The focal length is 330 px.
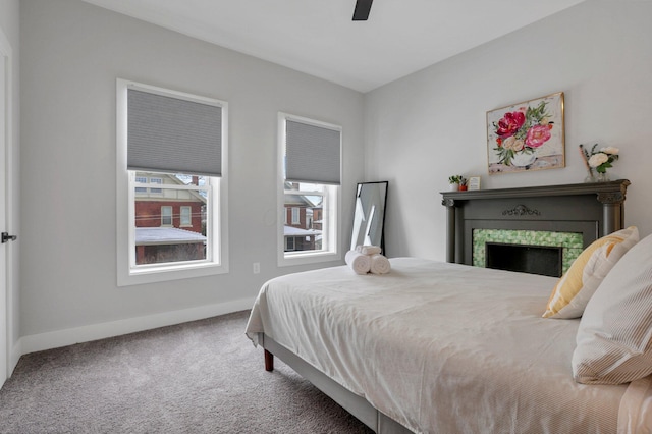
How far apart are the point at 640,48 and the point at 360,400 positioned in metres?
3.24

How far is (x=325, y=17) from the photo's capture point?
2.93 m

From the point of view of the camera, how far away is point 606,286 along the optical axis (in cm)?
104

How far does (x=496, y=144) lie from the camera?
3.29 metres

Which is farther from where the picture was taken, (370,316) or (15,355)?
(15,355)

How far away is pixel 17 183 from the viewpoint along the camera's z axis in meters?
2.35

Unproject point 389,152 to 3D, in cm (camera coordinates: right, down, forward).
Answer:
(85, -87, 437)

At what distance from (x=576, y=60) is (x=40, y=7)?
4.34 meters

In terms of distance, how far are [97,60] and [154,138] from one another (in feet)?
2.37

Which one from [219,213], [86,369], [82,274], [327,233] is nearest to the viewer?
[86,369]

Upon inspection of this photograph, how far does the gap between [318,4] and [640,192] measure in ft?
9.68

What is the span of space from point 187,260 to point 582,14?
421 centimetres

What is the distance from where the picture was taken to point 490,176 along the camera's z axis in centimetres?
337

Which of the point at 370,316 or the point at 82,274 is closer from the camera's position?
the point at 370,316

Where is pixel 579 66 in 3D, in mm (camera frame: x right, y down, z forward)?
(2156, -1280, 2777)

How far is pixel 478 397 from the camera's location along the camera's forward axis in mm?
947

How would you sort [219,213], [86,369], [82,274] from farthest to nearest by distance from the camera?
[219,213] > [82,274] > [86,369]

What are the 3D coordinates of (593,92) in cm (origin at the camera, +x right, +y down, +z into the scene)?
(222, -104, 271)

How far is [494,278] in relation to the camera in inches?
82.7

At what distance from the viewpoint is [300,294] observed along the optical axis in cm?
177

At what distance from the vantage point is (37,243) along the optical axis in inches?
98.0

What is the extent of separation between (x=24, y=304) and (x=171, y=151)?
163cm

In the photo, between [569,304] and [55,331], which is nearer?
[569,304]
